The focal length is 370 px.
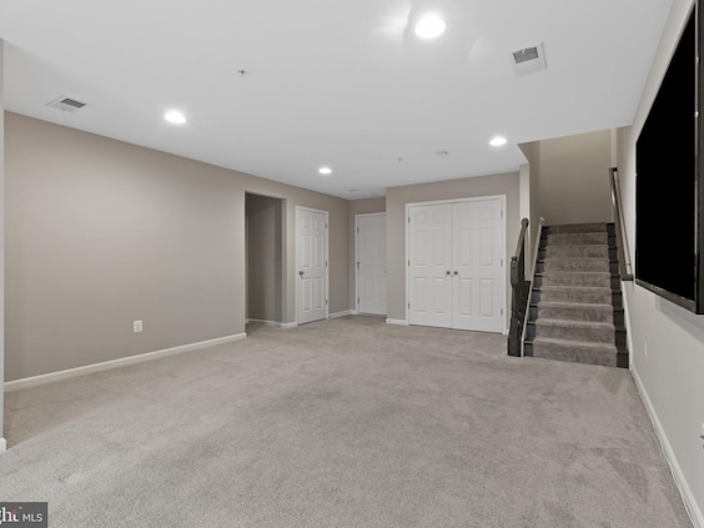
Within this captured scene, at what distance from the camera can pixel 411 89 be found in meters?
2.83

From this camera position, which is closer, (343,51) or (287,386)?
(343,51)

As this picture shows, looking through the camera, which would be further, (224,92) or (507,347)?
(507,347)

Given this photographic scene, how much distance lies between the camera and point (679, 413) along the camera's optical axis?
1829 millimetres

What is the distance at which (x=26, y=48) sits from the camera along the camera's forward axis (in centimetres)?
235

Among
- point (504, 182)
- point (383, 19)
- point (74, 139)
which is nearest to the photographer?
point (383, 19)

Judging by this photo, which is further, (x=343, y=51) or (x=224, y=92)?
(x=224, y=92)

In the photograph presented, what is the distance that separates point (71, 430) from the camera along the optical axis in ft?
8.18

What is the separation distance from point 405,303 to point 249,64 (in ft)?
15.3

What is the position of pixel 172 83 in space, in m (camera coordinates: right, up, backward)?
(-1.30, 1.32, -2.76)

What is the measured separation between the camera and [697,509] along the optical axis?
4.93ft

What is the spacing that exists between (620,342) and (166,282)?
5.02 m

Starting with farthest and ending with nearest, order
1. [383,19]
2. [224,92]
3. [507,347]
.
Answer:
[507,347] → [224,92] → [383,19]

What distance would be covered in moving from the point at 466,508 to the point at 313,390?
1.75 metres

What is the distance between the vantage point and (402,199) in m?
6.43

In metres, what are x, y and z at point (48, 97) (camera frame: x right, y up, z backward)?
(-2.38, 1.30, -2.99)

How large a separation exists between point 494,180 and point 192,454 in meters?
5.16

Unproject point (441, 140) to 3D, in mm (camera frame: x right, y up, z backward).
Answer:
(968, 1339, -4028)

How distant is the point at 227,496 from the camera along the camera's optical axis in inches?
69.4

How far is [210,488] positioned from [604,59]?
340 centimetres

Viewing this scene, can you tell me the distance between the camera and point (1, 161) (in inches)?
88.6

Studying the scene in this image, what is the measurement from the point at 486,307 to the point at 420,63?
4038 mm

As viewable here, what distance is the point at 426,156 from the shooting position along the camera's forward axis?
4654 millimetres
